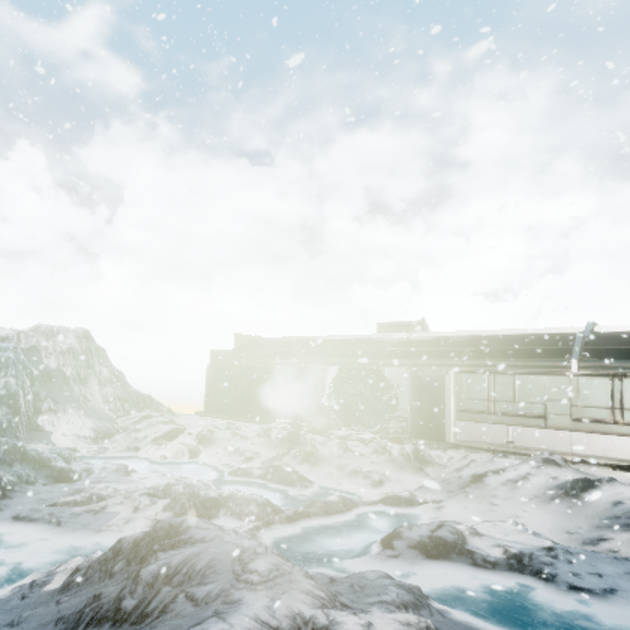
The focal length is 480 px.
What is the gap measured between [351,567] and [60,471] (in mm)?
8732

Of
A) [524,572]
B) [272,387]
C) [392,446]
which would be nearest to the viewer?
[524,572]

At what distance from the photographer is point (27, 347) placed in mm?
25084

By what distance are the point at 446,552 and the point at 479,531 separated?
6.43ft

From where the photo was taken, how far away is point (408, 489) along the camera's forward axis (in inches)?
566

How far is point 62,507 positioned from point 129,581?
6977mm

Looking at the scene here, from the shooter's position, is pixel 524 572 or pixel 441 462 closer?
pixel 524 572

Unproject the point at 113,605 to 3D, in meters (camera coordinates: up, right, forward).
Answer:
(-2.62, -1.82, 4.04)

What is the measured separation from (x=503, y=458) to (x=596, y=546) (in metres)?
5.03

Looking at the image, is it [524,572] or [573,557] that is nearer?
[524,572]

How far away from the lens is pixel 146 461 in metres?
17.3

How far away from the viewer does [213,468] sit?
1665cm

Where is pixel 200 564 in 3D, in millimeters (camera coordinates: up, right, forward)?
(-2429, -1122, 4463)

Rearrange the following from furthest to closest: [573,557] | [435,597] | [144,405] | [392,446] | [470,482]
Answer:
1. [144,405]
2. [392,446]
3. [470,482]
4. [573,557]
5. [435,597]

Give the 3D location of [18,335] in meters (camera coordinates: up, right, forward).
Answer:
(-1.26, -17.03, 25.54)

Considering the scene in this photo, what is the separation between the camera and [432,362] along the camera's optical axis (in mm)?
19870

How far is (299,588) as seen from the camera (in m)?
4.21

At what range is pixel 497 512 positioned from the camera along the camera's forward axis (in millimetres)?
12199

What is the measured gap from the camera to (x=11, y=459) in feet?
39.2

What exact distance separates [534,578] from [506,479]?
516cm

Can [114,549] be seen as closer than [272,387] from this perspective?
Yes

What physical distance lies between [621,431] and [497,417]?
348 cm

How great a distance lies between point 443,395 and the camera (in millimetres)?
19014
